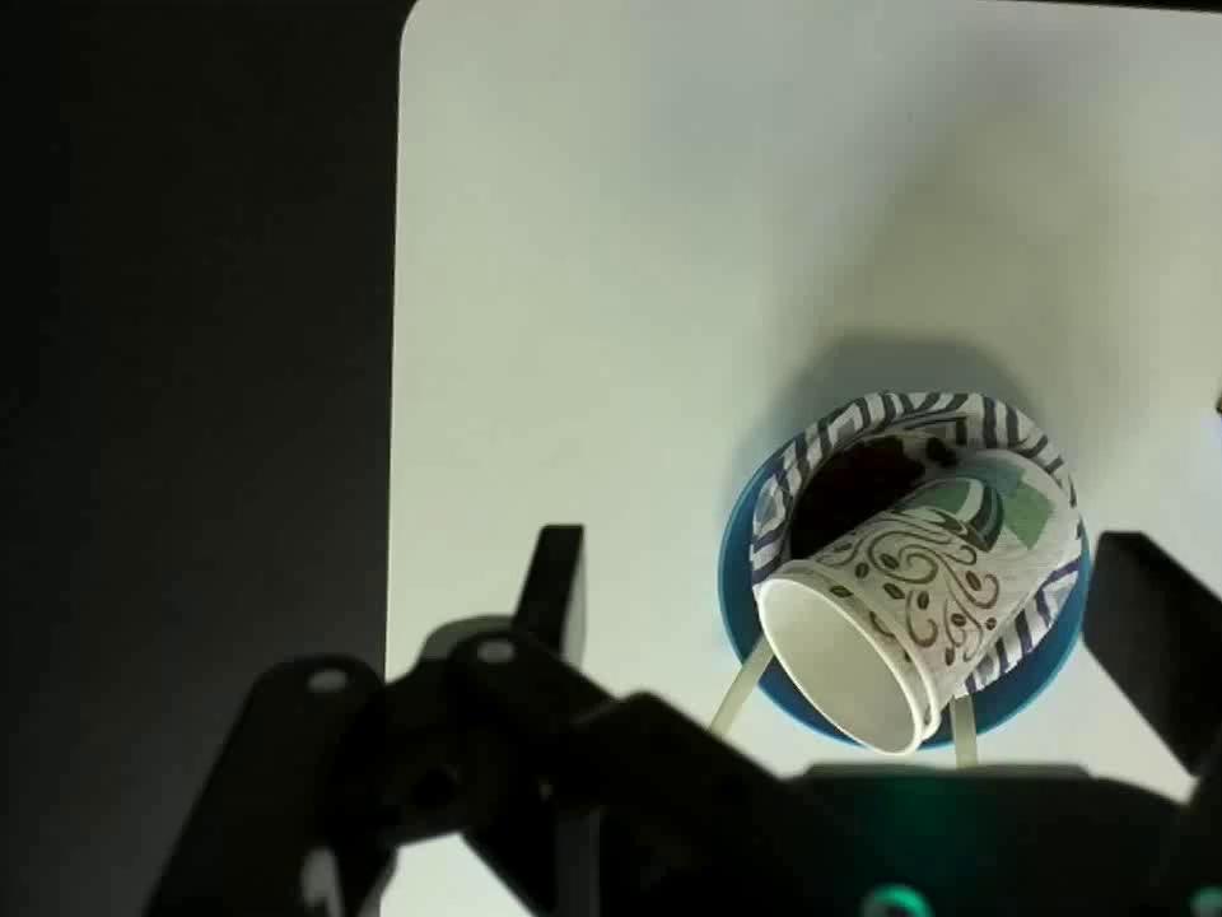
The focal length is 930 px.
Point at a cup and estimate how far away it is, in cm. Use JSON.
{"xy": [885, 613], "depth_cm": 35.2}
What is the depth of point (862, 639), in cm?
37.3
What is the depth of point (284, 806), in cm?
8.7
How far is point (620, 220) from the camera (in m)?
0.498
